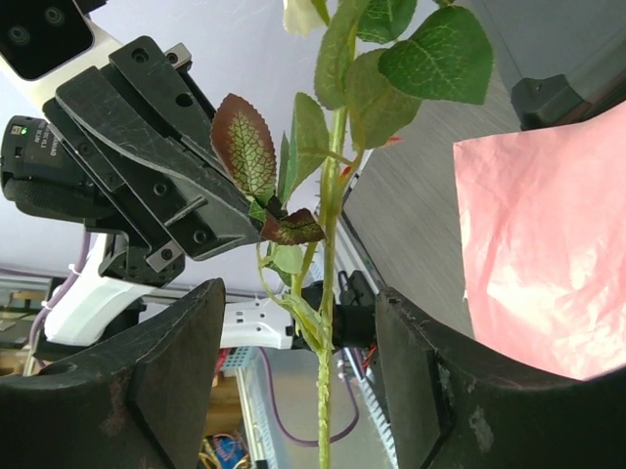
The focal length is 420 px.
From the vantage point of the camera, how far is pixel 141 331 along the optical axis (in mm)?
92

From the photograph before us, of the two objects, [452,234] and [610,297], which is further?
[452,234]

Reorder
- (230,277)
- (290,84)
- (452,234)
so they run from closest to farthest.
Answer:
1. (452,234)
2. (290,84)
3. (230,277)

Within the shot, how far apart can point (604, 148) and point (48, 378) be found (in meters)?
0.37

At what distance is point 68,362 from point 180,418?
31 millimetres

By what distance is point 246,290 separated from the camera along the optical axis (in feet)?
2.86

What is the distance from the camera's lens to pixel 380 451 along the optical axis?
0.59 m

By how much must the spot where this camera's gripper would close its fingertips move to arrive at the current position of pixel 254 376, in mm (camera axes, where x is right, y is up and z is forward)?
(-130, -313, 828)

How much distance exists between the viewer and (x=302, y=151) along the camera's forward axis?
0.14 metres

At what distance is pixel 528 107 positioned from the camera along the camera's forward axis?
34.6cm

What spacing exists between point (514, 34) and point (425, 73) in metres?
0.29

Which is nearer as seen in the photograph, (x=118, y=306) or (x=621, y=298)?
(x=621, y=298)

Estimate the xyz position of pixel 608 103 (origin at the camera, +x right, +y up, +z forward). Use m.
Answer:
(0.221, 0.099, 0.316)

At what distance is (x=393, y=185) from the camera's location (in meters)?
0.66

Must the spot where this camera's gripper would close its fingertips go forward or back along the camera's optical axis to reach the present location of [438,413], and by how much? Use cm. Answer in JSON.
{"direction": "back", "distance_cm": 7.4}

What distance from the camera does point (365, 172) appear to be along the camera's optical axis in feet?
2.41

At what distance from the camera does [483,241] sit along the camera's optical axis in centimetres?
35.3

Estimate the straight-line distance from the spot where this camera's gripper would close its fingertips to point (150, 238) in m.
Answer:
0.11

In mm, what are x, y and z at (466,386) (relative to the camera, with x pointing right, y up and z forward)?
(23, -23, 63)

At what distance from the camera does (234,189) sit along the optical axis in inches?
6.28

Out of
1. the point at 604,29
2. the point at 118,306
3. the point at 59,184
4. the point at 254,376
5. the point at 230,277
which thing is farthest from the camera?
the point at 254,376

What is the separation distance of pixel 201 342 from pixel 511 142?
317 mm

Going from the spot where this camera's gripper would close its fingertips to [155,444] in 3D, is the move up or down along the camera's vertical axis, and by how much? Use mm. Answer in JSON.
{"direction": "down", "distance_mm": 22}

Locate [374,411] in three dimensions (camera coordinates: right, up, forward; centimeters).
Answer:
(8.9, -25.9, 61.5)

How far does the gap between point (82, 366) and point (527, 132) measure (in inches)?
14.26

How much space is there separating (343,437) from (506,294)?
0.43 metres

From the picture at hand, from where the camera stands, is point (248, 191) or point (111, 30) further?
point (111, 30)
